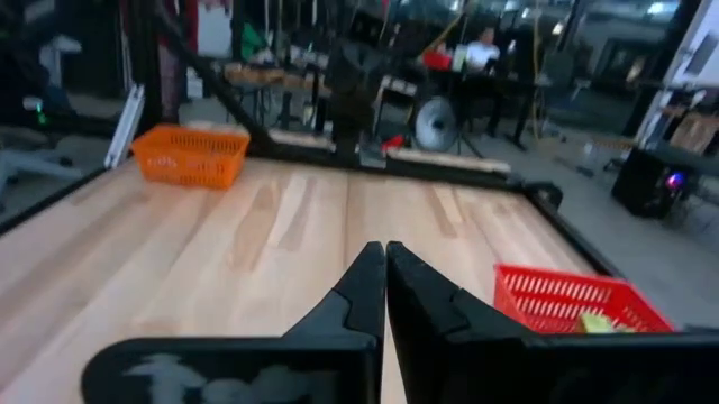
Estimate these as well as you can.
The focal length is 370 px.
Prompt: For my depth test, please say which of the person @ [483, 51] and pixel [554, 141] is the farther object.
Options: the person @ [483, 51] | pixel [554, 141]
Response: pixel [554, 141]

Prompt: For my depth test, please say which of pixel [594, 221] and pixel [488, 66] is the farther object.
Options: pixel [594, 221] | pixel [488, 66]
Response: pixel [488, 66]

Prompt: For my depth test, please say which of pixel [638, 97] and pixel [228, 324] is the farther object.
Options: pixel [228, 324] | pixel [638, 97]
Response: pixel [638, 97]

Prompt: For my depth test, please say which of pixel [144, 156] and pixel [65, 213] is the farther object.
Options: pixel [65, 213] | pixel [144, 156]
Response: pixel [144, 156]

